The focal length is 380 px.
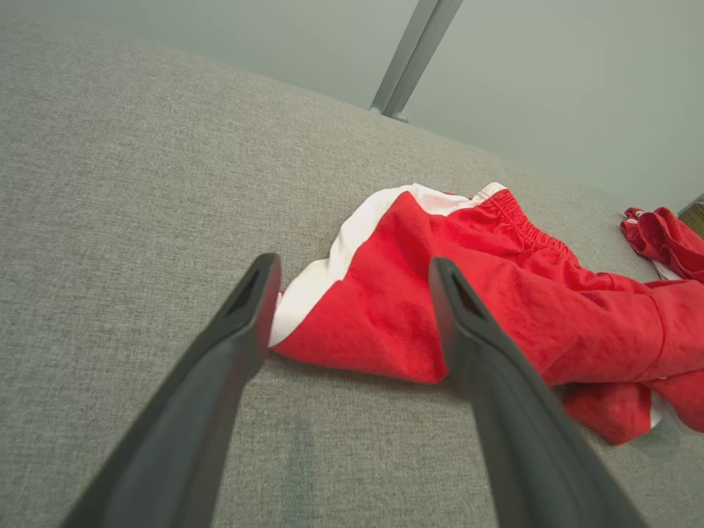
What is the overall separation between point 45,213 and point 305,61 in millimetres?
531

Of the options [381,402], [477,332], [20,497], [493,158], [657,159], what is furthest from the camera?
[657,159]

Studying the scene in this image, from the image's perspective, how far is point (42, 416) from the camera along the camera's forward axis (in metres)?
0.12

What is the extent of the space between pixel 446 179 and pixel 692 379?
206 millimetres

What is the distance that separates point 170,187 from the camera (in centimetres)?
19.4

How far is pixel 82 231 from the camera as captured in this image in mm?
161

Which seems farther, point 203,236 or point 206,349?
point 203,236

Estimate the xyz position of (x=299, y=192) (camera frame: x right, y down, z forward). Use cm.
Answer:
(-3.3, -4.5, 23.3)

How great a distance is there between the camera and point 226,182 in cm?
21.4

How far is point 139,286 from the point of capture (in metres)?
0.16

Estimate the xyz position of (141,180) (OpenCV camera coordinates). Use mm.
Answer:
(-110, -44, 190)

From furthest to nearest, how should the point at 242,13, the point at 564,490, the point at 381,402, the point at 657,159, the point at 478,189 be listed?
the point at 657,159 → the point at 242,13 → the point at 478,189 → the point at 381,402 → the point at 564,490

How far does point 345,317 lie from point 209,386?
0.09m

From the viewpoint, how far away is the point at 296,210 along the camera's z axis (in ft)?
0.73

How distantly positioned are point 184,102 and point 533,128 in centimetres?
68.9

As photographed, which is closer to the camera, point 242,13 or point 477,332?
point 477,332

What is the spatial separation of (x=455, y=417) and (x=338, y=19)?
1.897 ft

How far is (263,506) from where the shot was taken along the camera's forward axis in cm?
13.4

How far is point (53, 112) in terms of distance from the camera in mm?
195

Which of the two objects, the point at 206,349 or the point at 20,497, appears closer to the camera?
the point at 206,349

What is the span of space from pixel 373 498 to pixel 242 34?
1.961 feet

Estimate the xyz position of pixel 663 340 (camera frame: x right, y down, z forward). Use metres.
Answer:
(0.145, 0.036, 0.173)

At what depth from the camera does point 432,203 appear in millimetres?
235
